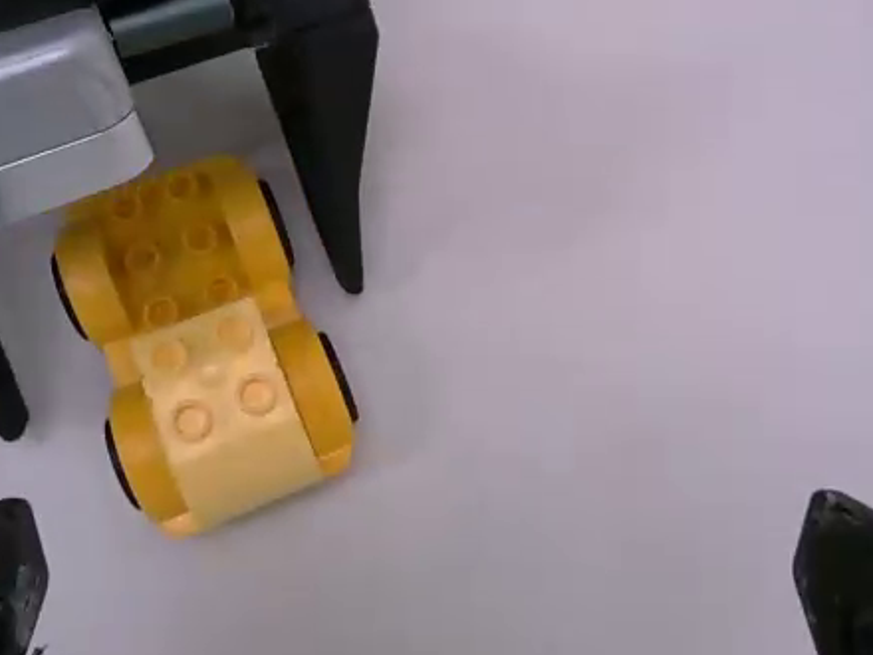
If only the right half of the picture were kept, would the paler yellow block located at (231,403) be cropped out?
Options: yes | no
yes
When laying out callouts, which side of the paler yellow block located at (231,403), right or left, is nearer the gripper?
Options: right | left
right
